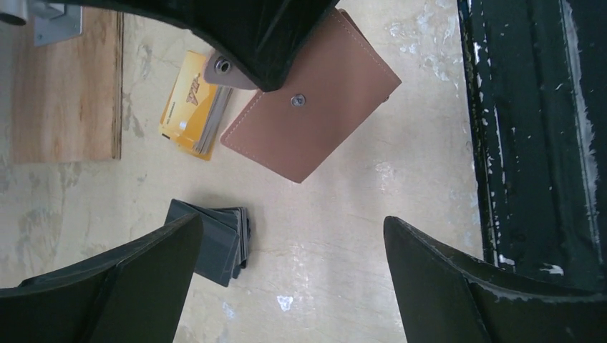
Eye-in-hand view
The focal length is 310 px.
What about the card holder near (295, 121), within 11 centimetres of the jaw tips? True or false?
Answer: True.
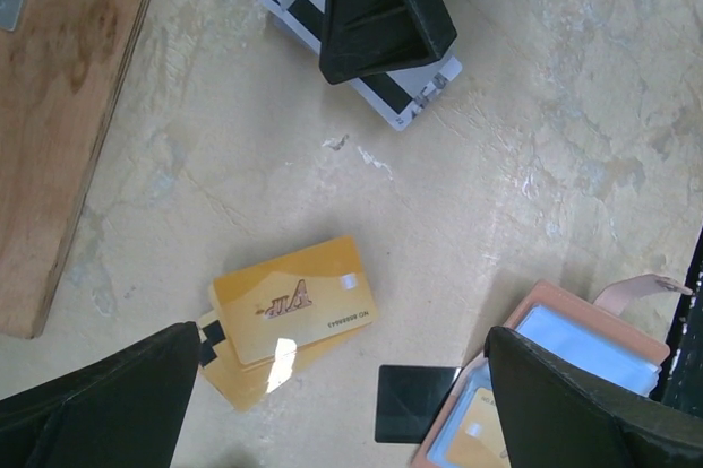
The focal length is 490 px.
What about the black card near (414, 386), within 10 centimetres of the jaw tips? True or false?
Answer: False.
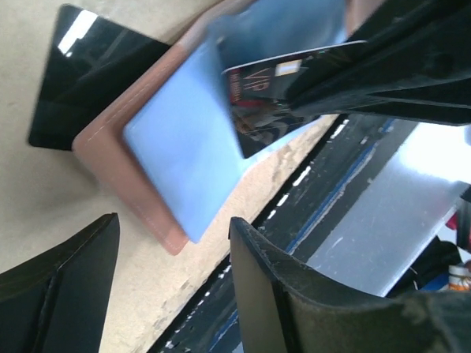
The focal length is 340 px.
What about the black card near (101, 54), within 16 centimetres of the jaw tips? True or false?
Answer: True.
